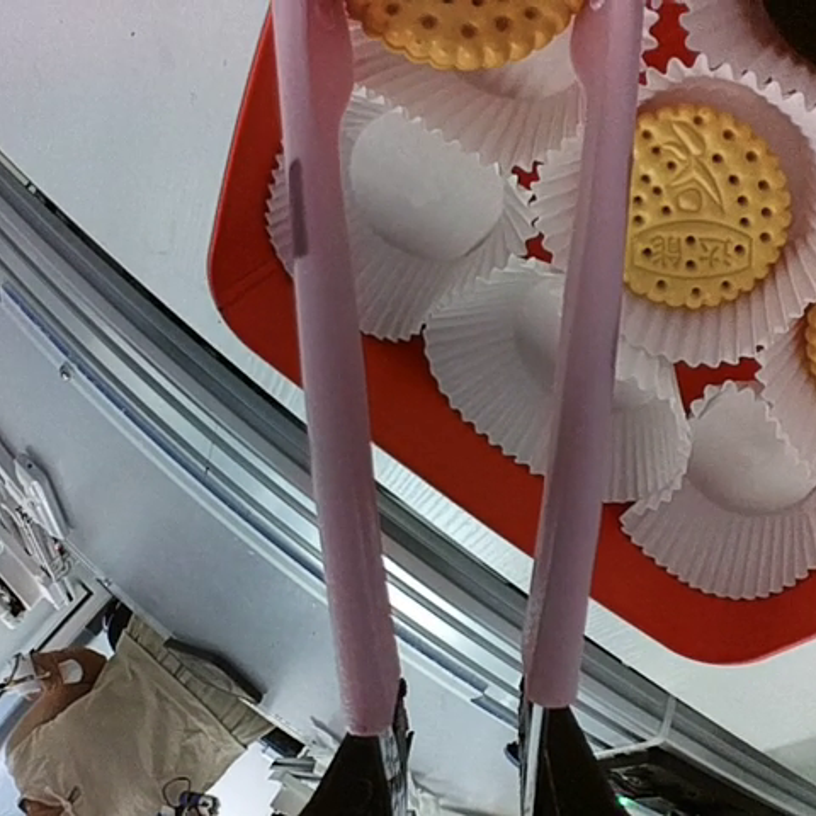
Question: Along the gripper's forward direction, how far do the fingertips have left to the orange box at (748, 621)? (in centimeters) Digits only.
Answer: 4.6

Question: How far from the camera would you say the golden cookie at (463, 21) is? (in centimeters) Digits only.
Answer: 9.3

Question: Lining up with the golden cookie at (463, 21) — what's the left/right and up/down move for the gripper? (in centimeters) Digits only. Use signs: + is right and down.
Answer: (0.1, -11.2)

Question: side-to-side offset of the orange box at (748, 621) from fingertips
(in centimeters) Digits only. Count right as positive.
Answer: 8.5

